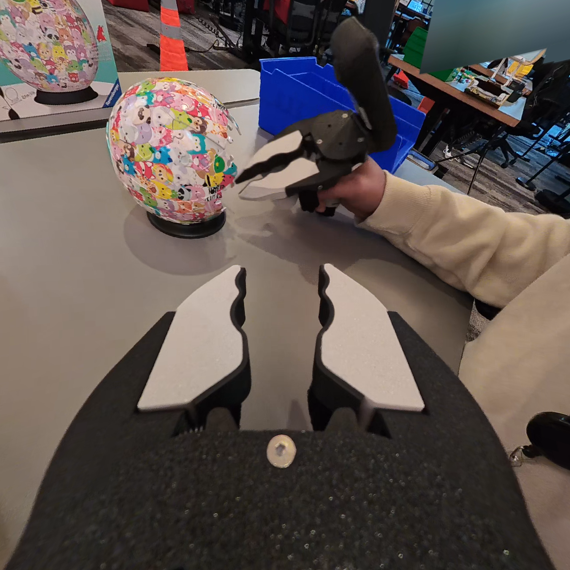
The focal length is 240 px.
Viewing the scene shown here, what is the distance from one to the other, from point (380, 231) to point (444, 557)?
0.362m

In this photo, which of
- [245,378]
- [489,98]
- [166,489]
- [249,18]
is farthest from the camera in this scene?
[249,18]

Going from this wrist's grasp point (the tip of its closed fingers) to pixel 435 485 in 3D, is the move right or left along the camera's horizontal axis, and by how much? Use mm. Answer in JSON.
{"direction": "right", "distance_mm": 29}

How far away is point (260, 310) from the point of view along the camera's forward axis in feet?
0.818

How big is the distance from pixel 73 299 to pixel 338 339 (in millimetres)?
238

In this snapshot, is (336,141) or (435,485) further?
(336,141)

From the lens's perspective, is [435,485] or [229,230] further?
[229,230]

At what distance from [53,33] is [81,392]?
43.6 cm

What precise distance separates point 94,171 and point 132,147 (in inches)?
6.52

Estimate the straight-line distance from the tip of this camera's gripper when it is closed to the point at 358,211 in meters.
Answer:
0.234

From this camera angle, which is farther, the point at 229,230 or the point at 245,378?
the point at 229,230

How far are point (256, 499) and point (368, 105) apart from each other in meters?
0.277

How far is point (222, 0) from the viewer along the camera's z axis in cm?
363.6

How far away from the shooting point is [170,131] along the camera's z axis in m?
0.186

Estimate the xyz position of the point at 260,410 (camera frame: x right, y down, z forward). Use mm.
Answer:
(-20, 102, 196)

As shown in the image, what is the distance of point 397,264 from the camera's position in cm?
35.2

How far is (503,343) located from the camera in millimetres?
244

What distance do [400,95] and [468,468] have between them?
2.489m

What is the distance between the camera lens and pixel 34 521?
0.142 ft

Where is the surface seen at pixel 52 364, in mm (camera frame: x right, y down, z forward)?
(-172, 59, 177)

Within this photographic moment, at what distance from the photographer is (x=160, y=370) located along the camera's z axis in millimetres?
70

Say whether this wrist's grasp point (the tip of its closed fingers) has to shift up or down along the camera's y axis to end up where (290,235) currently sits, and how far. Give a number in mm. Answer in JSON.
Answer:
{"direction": "up", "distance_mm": 58}

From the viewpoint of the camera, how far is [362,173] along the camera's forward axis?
289 millimetres

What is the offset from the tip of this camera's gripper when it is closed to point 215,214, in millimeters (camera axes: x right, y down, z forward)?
(-73, -66, 113)

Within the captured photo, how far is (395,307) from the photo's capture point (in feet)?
0.987

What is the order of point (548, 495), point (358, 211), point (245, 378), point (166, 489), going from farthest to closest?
point (358, 211)
point (548, 495)
point (245, 378)
point (166, 489)

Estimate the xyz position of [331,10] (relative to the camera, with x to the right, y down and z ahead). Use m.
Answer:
(0.511, -3.001, 2.614)
